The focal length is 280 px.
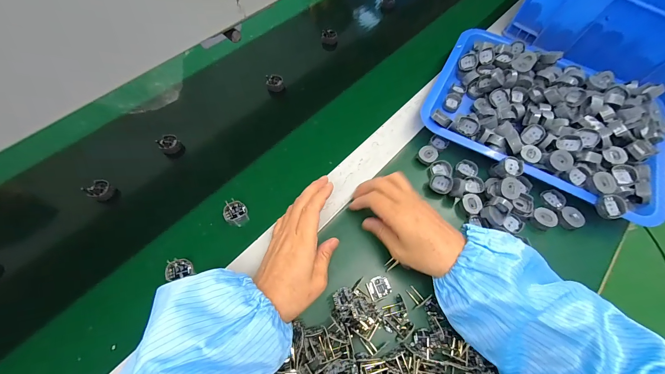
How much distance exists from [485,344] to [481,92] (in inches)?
14.42

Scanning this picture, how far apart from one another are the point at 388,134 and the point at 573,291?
0.282 meters

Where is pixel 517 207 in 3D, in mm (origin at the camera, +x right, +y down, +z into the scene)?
(245, 27, 373)

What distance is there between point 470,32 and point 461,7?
0.646 feet

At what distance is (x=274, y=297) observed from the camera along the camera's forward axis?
0.270 m

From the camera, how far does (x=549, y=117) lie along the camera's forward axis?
1.259 feet

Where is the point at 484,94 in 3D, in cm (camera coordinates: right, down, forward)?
(24.2, -14.7, 44.8)

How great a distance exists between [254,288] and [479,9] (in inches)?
27.86

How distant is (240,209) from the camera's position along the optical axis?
0.368m

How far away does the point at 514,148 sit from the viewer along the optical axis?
376 mm

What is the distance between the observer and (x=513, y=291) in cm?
24.3

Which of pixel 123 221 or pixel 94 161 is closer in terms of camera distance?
pixel 94 161

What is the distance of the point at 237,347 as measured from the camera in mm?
226

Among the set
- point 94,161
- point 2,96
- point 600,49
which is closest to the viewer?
point 2,96

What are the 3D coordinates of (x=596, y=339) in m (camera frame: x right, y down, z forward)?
(0.238, 0.138, 0.253)

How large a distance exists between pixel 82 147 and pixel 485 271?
21.24 inches

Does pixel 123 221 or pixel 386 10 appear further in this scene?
pixel 386 10

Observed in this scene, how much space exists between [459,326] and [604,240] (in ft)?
0.847

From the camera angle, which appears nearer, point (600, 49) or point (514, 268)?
point (514, 268)

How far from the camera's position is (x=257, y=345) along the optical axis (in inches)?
9.30

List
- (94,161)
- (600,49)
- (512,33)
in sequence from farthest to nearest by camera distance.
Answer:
1. (512,33)
2. (600,49)
3. (94,161)

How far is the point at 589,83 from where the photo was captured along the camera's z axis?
0.425m

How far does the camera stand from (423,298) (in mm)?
318
